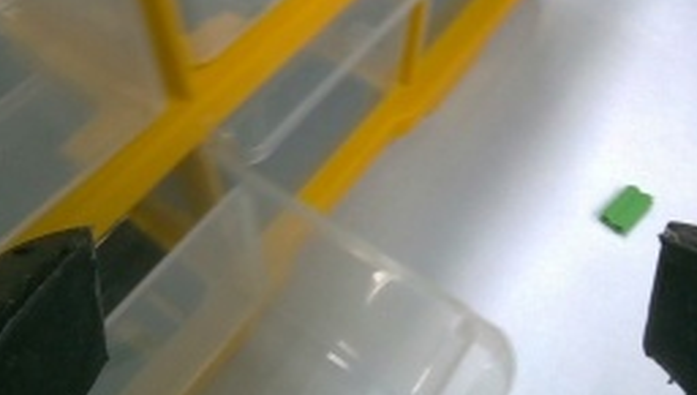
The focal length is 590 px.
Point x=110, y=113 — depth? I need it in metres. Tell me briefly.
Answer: The z-distance from the camera to point x=110, y=113 is 0.127 m.
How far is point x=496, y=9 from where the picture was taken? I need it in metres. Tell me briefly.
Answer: Along the camera's viewing axis, point x=496, y=9 is 0.310 m out.
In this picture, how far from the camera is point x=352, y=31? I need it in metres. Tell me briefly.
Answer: The depth of point x=352, y=31 is 0.185 m.
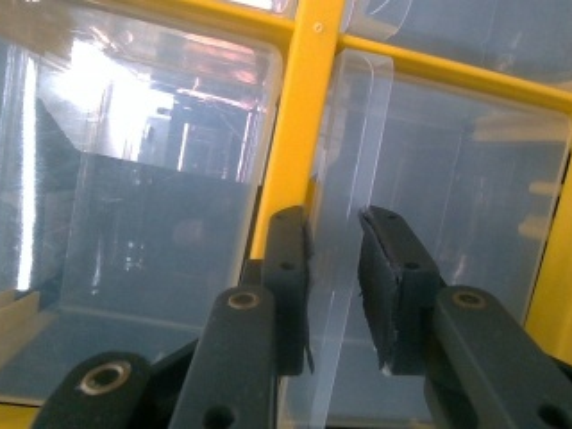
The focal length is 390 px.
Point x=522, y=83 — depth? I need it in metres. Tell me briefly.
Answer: The z-distance from the camera to point x=522, y=83 is 0.101 m.
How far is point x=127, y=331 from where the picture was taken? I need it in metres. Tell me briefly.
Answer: Along the camera's viewing axis, point x=127, y=331 is 0.141 m out.
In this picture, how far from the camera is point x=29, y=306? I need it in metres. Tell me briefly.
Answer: The depth of point x=29, y=306 is 0.132 m.
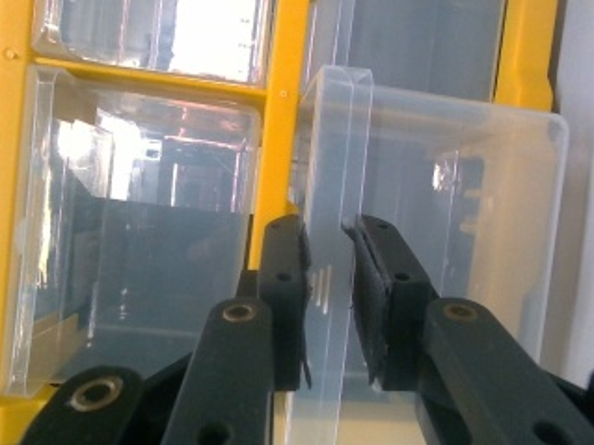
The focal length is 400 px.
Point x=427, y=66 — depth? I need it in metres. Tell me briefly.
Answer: The z-distance from the camera to point x=427, y=66 is 0.167 m.
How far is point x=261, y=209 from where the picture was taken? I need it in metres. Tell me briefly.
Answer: Along the camera's viewing axis, point x=261, y=209 is 0.153 m out.
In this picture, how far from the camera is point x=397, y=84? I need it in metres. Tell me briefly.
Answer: The depth of point x=397, y=84 is 0.165 m.
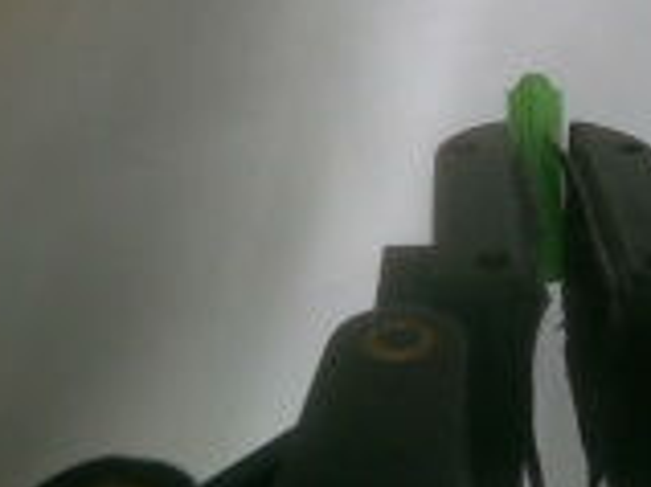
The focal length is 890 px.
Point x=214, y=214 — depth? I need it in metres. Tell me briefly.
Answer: The z-distance from the camera to point x=214, y=214 is 0.148 m.
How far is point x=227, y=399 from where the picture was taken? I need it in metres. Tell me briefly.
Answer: Along the camera's viewing axis, point x=227, y=399 is 0.144 m out.
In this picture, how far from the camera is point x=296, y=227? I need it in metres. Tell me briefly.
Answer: The depth of point x=296, y=227 is 0.148 m.
